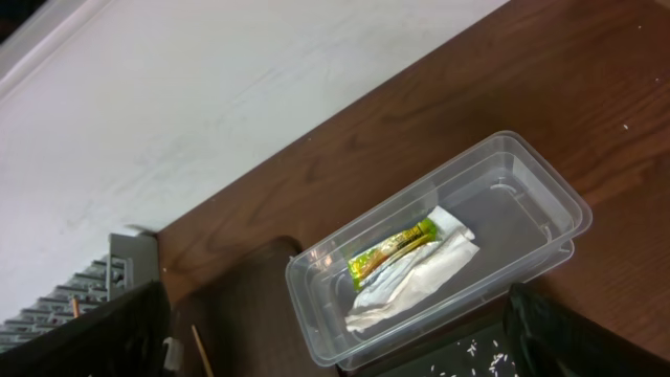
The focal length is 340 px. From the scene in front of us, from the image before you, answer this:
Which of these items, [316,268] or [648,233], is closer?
[648,233]

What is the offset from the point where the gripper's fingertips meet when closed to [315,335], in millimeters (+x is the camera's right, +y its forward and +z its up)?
(-19, 299, -138)

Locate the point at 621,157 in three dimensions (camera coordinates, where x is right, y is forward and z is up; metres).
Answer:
(0.343, 0.399, 0.035)

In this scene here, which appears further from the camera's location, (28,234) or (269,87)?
(28,234)

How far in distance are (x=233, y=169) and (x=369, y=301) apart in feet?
1.202

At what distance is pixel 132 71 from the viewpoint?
0.457 meters

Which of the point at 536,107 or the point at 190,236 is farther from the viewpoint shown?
the point at 190,236

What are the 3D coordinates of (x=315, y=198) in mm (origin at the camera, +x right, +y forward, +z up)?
(-27, 576, -19)

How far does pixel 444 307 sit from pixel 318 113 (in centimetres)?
38.6

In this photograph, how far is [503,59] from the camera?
519 millimetres

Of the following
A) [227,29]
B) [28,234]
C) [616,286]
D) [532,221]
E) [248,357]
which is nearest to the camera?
[616,286]

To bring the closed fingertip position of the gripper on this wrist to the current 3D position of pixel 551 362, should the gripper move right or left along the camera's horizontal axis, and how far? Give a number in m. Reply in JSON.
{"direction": "right", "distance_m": 0.051}

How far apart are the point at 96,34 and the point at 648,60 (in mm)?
689

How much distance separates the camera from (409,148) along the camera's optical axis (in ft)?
1.742

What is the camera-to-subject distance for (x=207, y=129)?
1.851 feet

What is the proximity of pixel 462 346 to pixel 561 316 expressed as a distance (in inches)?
14.63

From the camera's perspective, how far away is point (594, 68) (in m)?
0.452

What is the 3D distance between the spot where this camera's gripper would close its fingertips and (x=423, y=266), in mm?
360

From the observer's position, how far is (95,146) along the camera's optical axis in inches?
20.60

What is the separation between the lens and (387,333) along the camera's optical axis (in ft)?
1.291

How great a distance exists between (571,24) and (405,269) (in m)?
0.431

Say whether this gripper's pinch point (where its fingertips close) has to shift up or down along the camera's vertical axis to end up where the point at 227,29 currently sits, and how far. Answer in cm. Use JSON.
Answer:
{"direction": "up", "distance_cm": 24.5}

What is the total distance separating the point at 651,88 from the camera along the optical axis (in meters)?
0.412

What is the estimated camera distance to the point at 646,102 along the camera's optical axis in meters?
0.409

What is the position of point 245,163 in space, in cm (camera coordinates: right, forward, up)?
(-16.6, 65.4, 4.4)

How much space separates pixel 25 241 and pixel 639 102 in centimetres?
99.0

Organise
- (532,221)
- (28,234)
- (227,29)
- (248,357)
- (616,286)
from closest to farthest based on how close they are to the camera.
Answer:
(616,286) → (532,221) → (227,29) → (248,357) → (28,234)
